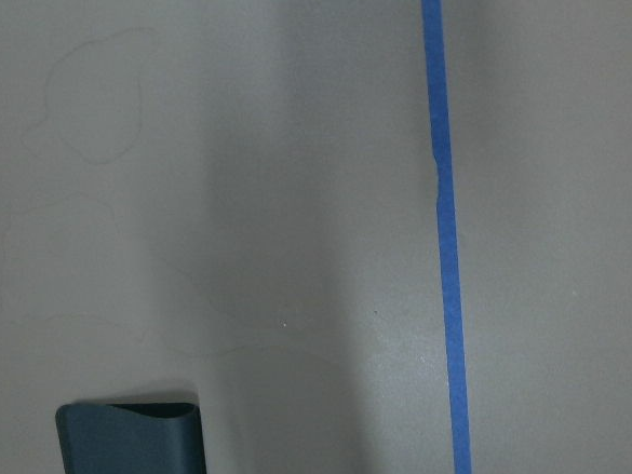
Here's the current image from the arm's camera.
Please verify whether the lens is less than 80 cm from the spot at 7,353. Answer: Yes
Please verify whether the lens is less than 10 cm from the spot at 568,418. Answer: No
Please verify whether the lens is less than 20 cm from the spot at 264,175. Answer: No
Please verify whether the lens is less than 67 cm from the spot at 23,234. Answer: Yes
